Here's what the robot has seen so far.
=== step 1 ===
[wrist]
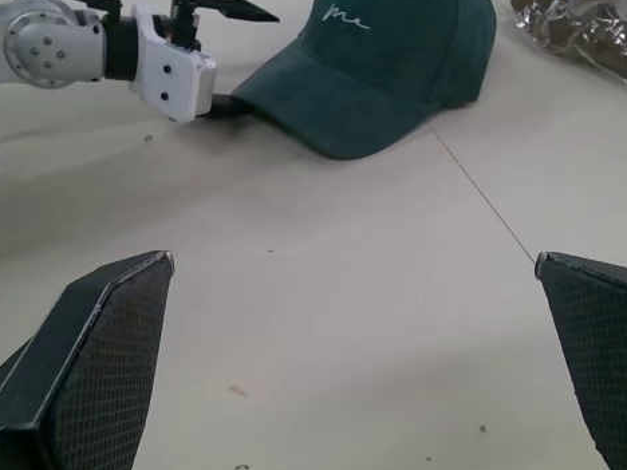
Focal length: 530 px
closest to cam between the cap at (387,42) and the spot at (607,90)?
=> Looking at the cap at (387,42) and the spot at (607,90), the camera sits closer to the cap at (387,42).
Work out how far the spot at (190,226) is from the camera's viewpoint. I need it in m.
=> The distance between the camera and the spot at (190,226) comes out to 0.376 m.
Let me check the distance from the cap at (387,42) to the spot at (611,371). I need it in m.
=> Taking depth into account, the cap at (387,42) and the spot at (611,371) are 0.404 m apart.
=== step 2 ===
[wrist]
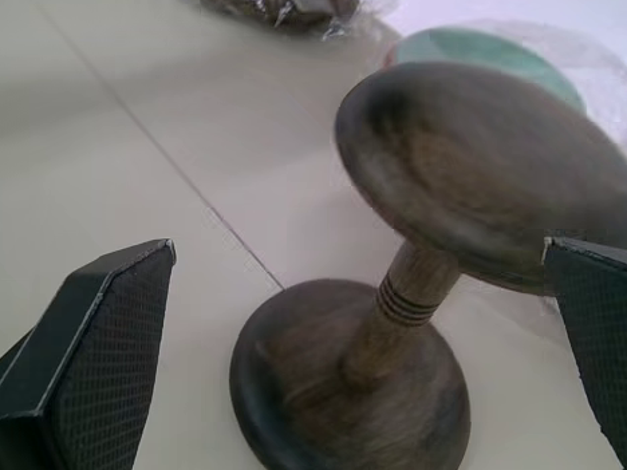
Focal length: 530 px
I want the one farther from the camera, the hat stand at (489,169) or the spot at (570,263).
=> Of the pair the hat stand at (489,169) and the spot at (570,263), the one farther out is the hat stand at (489,169).
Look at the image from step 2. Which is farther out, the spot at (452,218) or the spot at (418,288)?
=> When the spot at (452,218) and the spot at (418,288) are compared by camera distance, the farther is the spot at (418,288).
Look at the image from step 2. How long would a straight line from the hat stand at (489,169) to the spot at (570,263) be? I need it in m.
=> A string stretched from the hat stand at (489,169) to the spot at (570,263) would measure 0.085 m.
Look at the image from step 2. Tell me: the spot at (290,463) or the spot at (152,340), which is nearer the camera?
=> Comparing how far the spot at (290,463) and the spot at (152,340) are from the camera, the nearer is the spot at (152,340).
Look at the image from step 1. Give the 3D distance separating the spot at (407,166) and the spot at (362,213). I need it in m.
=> The real-world distance between the spot at (407,166) and the spot at (362,213) is approximately 0.071 m.
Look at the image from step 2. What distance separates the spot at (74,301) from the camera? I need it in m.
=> The spot at (74,301) is at a depth of 0.068 m.
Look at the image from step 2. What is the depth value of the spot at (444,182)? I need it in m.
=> The camera is separated from the spot at (444,182) by 0.169 m.
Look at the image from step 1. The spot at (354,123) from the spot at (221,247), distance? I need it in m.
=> The real-world distance between the spot at (354,123) and the spot at (221,247) is approximately 0.160 m.
